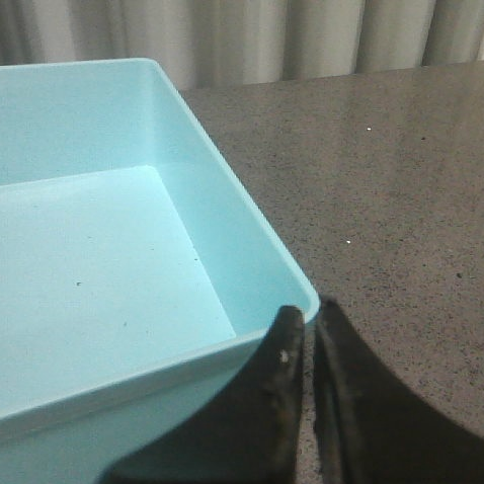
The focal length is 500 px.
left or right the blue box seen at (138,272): left
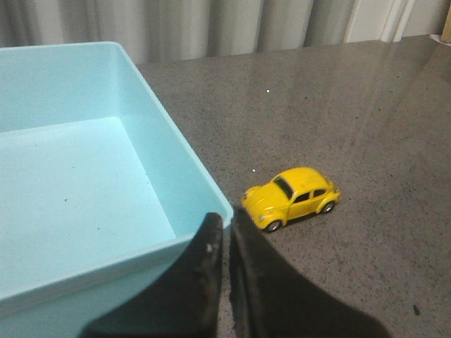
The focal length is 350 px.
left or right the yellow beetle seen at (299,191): right
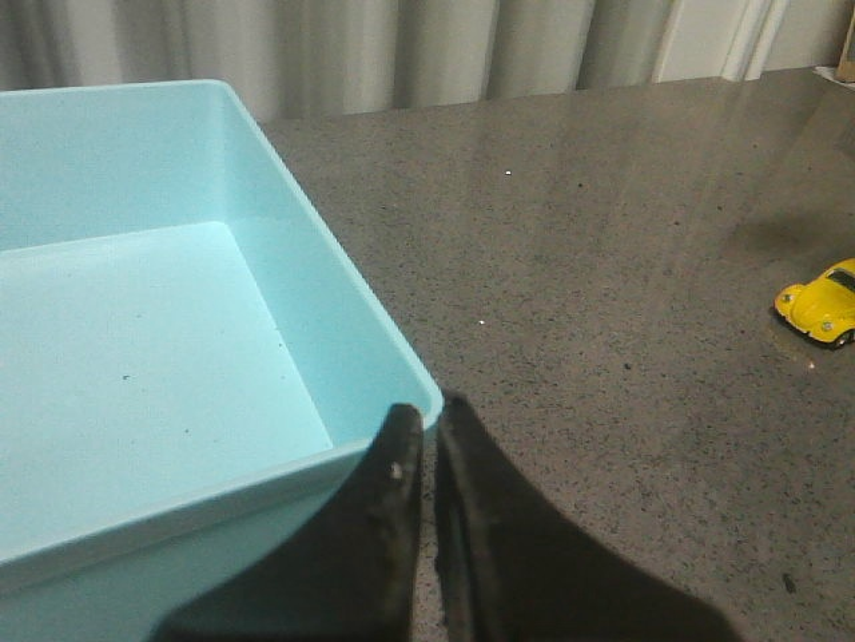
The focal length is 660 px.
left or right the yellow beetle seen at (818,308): right
